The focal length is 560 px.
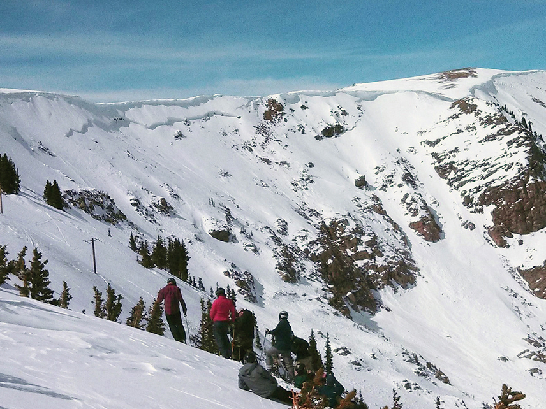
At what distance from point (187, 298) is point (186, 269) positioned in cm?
1470

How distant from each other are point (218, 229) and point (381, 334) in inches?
948

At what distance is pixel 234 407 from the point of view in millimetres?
9401

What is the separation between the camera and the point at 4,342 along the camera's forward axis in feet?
32.7

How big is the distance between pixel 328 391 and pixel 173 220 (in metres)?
60.6

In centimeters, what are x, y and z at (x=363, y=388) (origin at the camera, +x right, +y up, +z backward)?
(795, -1620, -4892)

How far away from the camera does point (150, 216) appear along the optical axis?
68002mm

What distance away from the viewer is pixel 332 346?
55345 mm

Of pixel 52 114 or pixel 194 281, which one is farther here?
pixel 52 114

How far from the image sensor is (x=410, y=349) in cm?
6458

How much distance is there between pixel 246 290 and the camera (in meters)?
61.5

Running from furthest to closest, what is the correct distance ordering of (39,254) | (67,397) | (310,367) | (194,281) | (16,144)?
(16,144) > (194,281) > (39,254) > (310,367) > (67,397)

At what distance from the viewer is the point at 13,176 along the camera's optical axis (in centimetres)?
4713

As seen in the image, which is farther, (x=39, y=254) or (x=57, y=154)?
(x=57, y=154)

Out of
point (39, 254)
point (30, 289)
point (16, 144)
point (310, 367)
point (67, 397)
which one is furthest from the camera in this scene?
point (16, 144)

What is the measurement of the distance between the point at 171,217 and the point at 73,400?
208 feet

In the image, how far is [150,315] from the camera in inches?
1266

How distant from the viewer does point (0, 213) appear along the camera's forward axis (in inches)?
1505

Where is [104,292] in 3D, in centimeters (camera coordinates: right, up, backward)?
(-998, -520, -3386)

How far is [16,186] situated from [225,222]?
30.1 m

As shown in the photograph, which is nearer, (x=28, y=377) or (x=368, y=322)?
(x=28, y=377)

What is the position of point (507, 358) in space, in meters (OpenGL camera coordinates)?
(28.09, -18.53, -65.78)

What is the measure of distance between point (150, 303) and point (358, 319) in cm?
3985
